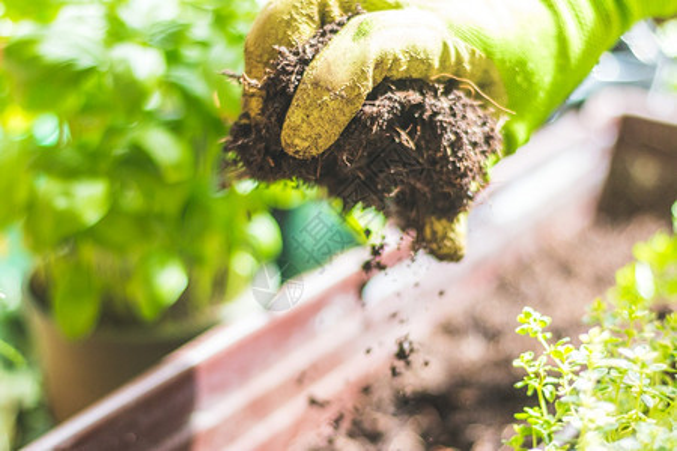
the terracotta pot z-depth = 62.1 cm
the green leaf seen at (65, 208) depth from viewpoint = 50.9 cm
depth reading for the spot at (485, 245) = 68.0 cm
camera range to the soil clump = 41.5 cm
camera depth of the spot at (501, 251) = 69.3 cm
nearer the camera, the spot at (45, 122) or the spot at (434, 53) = The spot at (434, 53)
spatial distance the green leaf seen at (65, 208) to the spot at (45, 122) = 10.5 cm
